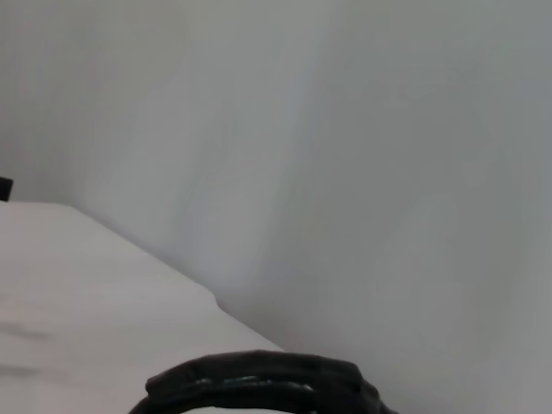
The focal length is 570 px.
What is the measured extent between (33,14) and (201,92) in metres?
0.54

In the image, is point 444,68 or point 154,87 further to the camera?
point 154,87

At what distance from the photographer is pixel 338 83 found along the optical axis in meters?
0.59

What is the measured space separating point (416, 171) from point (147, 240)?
1.458 ft

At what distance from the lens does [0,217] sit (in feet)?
2.68

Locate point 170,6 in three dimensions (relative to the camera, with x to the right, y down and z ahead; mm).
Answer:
(-144, -274, 790)

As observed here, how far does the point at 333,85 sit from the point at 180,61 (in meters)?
0.27

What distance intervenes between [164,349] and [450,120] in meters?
0.33

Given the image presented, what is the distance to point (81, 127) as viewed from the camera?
969mm

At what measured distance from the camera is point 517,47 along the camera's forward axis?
1.501 feet

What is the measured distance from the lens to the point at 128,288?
0.66m

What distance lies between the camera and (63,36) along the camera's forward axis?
1002 mm

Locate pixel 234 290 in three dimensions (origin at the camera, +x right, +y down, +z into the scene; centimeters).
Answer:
(-5.1, 10.1, 69.6)

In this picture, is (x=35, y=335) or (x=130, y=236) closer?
(x=35, y=335)

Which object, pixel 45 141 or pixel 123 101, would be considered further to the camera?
pixel 45 141

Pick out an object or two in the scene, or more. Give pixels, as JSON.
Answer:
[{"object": "ribbed handle", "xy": [270, 384]}]

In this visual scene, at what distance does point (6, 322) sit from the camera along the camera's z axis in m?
0.51

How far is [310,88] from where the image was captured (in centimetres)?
61.5
